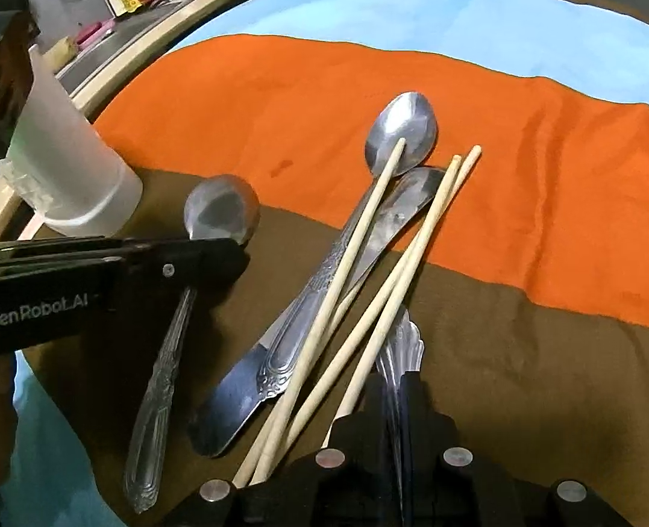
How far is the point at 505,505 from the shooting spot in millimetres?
53

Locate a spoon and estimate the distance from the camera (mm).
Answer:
(220, 213), 169 mm

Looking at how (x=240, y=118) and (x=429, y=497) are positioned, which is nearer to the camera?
(x=429, y=497)

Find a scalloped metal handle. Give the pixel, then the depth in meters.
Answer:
[407, 349], 0.128 meters

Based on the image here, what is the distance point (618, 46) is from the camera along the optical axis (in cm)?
18.2

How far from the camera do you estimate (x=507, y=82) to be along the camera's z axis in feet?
0.63

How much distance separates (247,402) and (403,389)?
61 mm

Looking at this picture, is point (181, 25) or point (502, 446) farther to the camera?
point (181, 25)

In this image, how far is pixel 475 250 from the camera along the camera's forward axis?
144mm

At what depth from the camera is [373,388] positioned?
11.0 cm

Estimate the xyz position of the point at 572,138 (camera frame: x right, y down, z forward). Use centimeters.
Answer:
(13.2, -7.2, 16.2)

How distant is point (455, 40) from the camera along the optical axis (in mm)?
223

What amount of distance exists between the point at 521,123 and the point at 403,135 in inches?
2.76

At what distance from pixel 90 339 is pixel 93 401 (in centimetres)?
3.4

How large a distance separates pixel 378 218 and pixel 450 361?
0.225ft

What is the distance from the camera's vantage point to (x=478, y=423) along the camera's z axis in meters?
0.11

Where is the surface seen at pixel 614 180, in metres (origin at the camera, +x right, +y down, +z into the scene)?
(0.146, -0.047, 0.144)

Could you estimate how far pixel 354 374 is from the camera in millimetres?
127

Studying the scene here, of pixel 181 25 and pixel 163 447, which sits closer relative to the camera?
pixel 163 447
